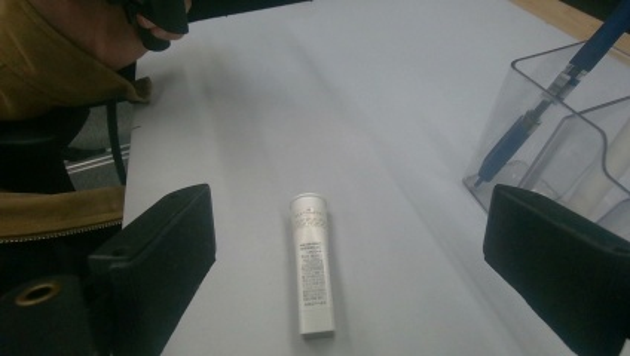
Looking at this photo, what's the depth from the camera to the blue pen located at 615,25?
17.0 centimeters
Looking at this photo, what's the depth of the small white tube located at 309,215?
21.2 centimeters
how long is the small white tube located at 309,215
8.9 centimeters
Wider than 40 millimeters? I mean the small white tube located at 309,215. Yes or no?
no
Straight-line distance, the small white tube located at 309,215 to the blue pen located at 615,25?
19.8 centimeters
